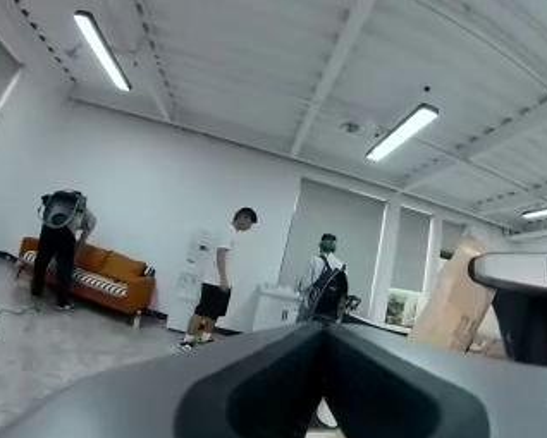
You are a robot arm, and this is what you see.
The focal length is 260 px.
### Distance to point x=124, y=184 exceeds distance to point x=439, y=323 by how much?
3.42 m

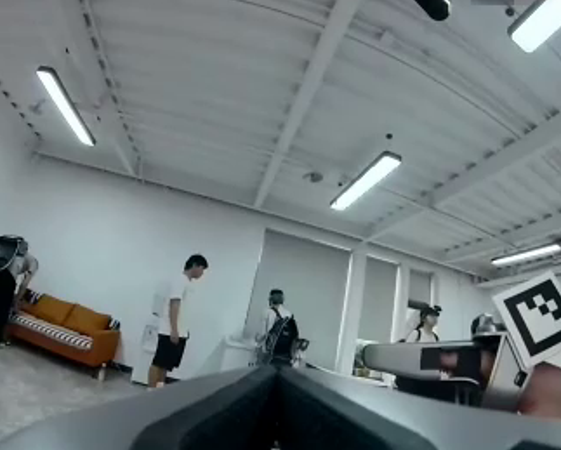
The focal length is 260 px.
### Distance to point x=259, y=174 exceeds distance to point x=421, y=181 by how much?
0.56 m

